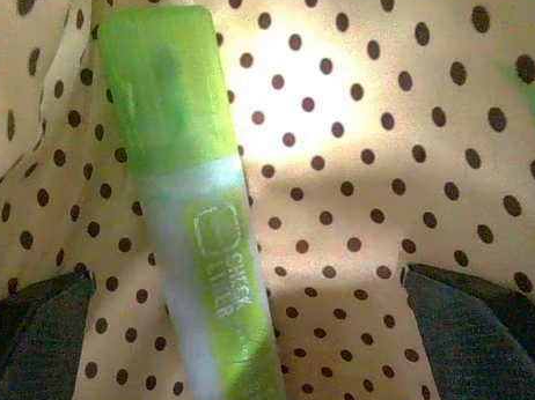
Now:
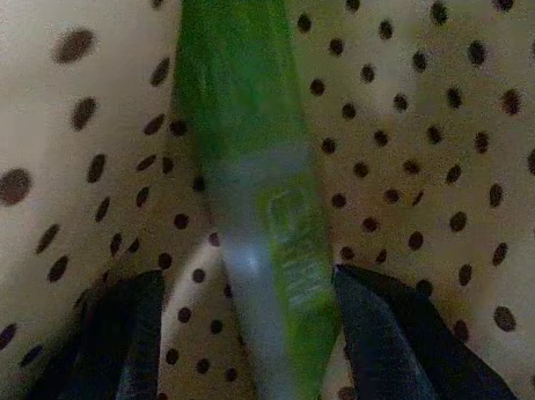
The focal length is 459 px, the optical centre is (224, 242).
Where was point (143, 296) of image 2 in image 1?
on the gripper
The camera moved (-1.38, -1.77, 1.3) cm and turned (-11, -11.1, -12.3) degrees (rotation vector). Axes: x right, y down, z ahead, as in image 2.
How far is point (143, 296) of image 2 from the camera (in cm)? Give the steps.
Match in image 1: it moves with the camera, so can't triangulate
Depth by eye: about 8.3 cm
